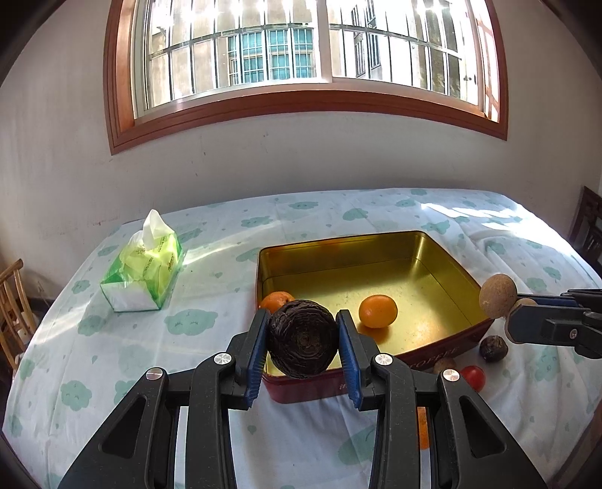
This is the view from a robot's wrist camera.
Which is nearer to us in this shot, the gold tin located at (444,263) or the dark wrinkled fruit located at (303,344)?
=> The dark wrinkled fruit.
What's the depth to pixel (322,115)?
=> 23.0 inches.
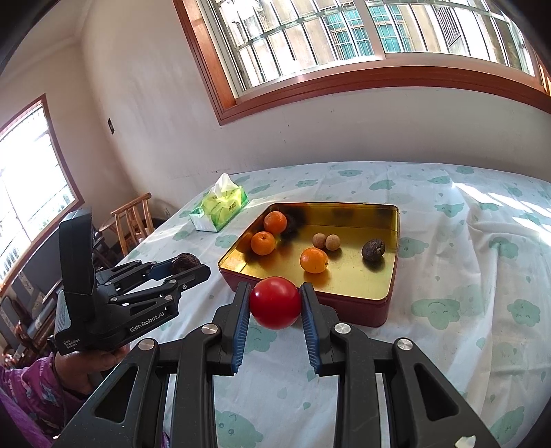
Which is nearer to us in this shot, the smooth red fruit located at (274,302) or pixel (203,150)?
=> The smooth red fruit located at (274,302).
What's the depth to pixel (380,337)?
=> 7.4 inches.
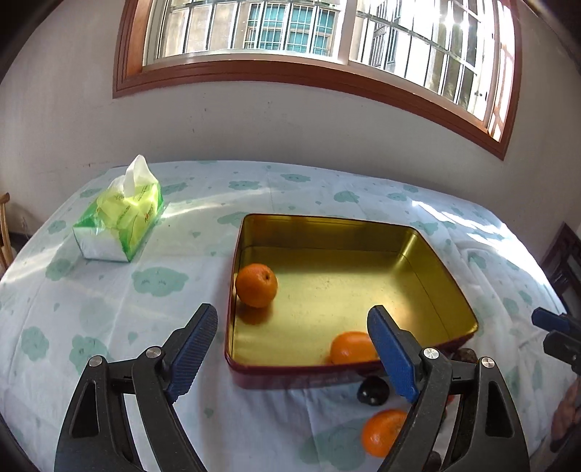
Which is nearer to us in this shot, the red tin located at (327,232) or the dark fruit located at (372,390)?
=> The dark fruit.
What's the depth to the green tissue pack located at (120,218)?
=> 8.4 inches.
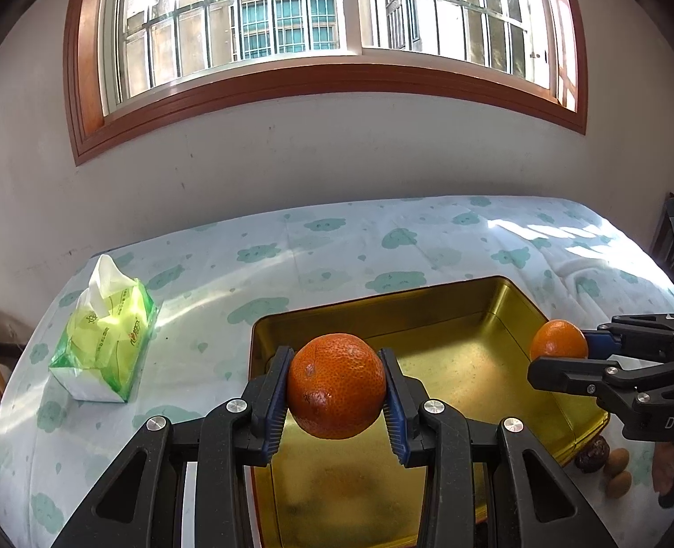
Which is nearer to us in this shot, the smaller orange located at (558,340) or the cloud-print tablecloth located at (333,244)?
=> The smaller orange.
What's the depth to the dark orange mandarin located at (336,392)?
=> 3.3 inches.
